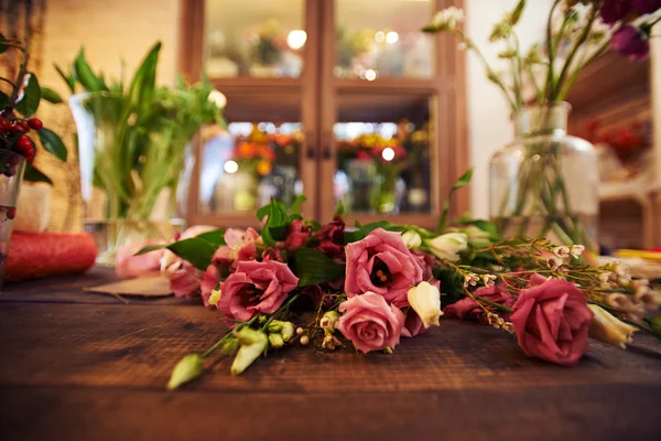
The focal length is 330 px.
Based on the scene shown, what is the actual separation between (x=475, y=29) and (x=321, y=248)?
171 centimetres

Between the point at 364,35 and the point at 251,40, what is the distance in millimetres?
556

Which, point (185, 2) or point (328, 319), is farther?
point (185, 2)

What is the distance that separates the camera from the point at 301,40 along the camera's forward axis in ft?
5.20

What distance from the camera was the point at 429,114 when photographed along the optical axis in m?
1.64

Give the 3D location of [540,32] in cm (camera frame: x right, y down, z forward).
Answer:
(99, -89, 158)

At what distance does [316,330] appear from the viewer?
29 cm

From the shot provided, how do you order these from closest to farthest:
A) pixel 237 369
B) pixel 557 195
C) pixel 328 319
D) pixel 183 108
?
1. pixel 237 369
2. pixel 328 319
3. pixel 557 195
4. pixel 183 108

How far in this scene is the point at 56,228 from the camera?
1388 millimetres

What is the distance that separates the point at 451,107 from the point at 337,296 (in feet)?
5.01

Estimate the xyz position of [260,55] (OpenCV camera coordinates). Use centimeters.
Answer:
(-35, -81, 165)

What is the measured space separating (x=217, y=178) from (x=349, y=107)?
732 millimetres

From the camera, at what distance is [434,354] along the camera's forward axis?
25 cm

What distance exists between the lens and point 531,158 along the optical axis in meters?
0.63

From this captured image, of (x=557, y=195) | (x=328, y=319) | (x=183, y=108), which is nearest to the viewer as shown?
(x=328, y=319)

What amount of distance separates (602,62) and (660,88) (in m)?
0.34

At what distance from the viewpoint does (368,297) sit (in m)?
0.24

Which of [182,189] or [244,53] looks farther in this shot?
[244,53]

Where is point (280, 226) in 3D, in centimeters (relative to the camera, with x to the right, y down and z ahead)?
(-5, 1, 35)

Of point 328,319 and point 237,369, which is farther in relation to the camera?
point 328,319

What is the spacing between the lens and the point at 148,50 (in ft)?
5.06

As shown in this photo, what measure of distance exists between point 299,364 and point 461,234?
25 cm

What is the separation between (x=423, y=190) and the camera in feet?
5.41
